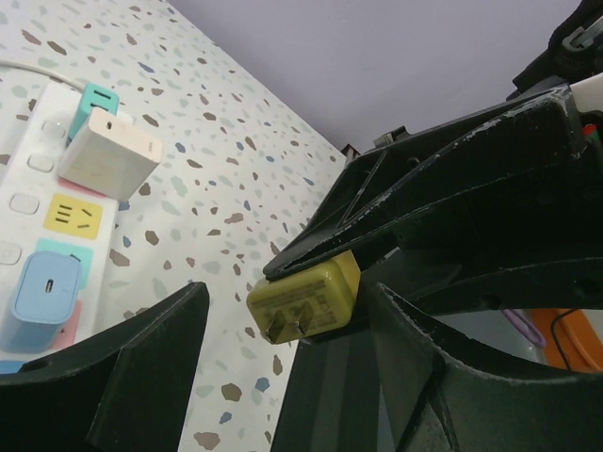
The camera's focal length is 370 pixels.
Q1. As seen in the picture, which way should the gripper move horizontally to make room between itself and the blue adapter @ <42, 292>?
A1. right

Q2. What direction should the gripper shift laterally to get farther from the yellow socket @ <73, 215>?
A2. right

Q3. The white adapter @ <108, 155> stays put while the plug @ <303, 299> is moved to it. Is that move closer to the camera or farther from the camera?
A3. farther

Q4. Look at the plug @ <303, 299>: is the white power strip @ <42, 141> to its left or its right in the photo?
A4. left

